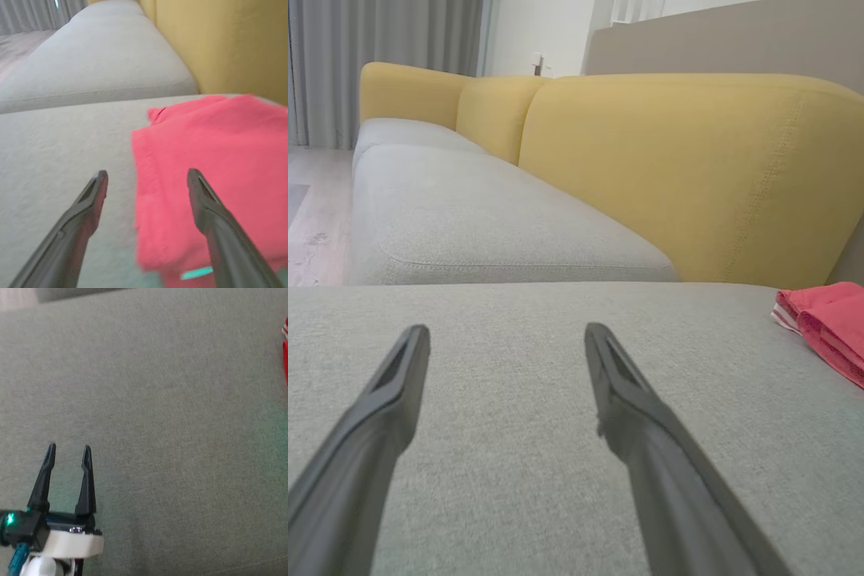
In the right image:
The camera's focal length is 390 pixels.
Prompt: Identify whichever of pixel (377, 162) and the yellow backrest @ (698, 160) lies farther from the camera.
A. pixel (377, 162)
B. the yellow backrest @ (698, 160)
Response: A

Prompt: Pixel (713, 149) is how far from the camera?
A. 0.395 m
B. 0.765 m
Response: B

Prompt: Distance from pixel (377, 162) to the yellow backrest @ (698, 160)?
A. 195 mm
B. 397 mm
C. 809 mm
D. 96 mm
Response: C

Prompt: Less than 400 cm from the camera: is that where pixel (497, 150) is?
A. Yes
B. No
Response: A

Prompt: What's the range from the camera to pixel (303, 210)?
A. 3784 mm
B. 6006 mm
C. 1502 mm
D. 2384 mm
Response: C

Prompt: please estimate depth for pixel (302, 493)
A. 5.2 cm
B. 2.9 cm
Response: A

